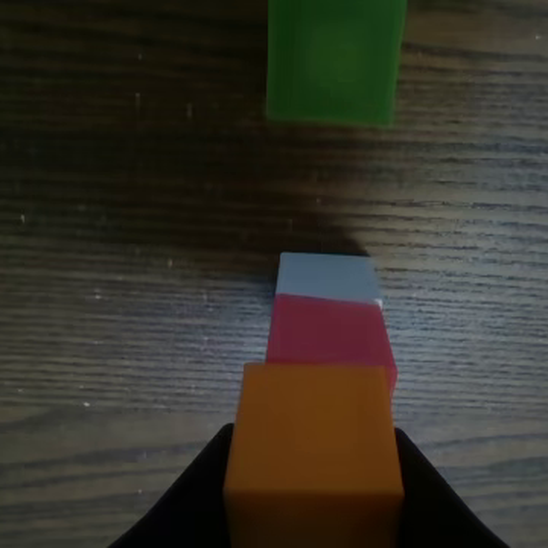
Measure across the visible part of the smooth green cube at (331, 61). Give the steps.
Actual size ~ 2.5 cm
Endpoints: (268, 60), (399, 63)
Size in pixels = sqrt((399 - 268)**2 + (63 - 60)**2) = 131 px
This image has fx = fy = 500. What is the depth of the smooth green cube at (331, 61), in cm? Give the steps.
Distance = focal length * actual size / size in pixels = 500 * 2.5 / 131 = 9.5 cm
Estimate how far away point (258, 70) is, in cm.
12.1
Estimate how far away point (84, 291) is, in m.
0.146
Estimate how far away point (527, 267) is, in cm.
14.3
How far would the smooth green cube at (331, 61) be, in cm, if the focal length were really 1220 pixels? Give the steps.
Distance = focal length * actual size / size in pixels = 1220 * 2.5 / 131 = 23.3 cm
